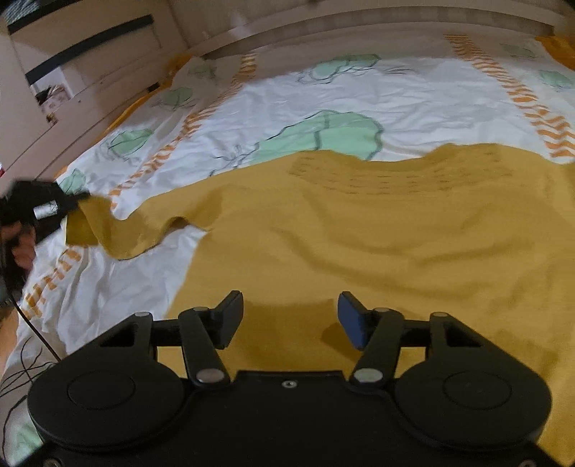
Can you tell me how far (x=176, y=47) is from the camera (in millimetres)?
1066

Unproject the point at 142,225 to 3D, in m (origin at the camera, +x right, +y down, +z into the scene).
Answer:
(-0.227, -0.016, 0.365)

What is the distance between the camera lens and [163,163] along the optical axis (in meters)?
0.571

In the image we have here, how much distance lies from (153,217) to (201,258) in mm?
144

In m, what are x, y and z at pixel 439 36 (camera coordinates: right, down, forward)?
(0.527, -0.708, 0.640)

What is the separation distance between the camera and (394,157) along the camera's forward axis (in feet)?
0.997

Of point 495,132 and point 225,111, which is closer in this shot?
point 495,132

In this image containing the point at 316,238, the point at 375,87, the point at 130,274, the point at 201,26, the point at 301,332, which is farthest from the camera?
the point at 201,26

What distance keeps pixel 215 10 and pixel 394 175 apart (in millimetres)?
1326

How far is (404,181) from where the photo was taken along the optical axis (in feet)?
0.879

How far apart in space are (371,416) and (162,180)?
517 millimetres

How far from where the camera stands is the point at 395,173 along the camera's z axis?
282 mm

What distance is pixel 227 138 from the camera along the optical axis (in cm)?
54.3

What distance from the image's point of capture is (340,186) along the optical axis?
11.87 inches

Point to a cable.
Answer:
[36,330]

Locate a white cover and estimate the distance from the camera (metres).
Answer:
(272, 108), 0.585 metres

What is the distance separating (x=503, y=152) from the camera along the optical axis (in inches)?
9.45

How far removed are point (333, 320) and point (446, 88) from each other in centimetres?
49.7

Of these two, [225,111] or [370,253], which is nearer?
[370,253]
